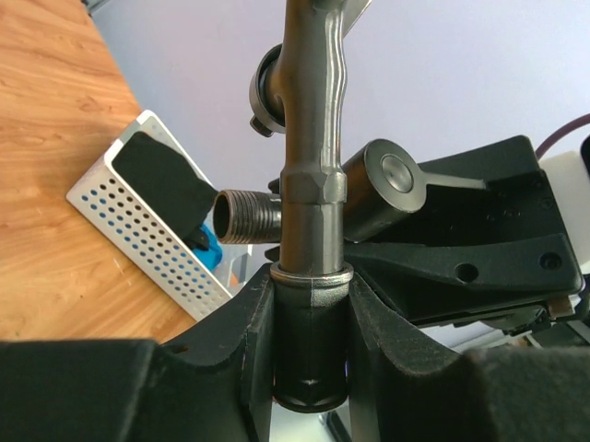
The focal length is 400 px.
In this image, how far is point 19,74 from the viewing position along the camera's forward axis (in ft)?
1.79

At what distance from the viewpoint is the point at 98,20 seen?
86.9 cm

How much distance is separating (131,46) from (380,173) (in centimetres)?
89.8

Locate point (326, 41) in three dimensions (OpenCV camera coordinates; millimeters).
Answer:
(9, -49, 109)

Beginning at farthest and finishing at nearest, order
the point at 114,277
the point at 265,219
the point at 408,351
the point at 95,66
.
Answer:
the point at 95,66 > the point at 114,277 > the point at 265,219 > the point at 408,351

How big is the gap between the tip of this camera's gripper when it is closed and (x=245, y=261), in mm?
570

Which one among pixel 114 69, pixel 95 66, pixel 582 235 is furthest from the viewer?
pixel 114 69

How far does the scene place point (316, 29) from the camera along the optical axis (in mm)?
108

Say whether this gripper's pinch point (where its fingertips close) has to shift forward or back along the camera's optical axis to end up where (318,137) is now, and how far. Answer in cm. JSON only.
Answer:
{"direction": "back", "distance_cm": 3.7}

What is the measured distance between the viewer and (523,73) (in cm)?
72.6

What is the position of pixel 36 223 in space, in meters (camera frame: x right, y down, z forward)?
(-0.290, 0.003, 0.457)

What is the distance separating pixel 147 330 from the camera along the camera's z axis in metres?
0.53

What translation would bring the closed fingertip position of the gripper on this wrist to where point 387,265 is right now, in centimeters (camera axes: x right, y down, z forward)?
(3.1, -0.2, 1.0)

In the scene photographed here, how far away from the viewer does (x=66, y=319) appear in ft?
1.42

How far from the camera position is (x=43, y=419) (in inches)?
1.21

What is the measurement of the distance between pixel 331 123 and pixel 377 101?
724 millimetres

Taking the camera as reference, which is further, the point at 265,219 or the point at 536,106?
the point at 536,106

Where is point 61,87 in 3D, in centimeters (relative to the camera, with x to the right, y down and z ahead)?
(-34.9, -19.9, 60.9)

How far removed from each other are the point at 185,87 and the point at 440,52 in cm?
52.4

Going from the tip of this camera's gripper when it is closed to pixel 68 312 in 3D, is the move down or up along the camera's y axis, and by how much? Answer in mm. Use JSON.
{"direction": "down", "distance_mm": 80}

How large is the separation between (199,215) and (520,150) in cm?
53.5

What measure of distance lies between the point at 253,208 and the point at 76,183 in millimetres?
456

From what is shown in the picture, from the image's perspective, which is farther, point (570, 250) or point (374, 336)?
point (570, 250)

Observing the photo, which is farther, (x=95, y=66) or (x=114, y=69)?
(x=114, y=69)

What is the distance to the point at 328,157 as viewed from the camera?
11.3cm

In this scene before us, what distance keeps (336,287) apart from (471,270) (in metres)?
0.08

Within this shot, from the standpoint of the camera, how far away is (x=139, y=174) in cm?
57.3
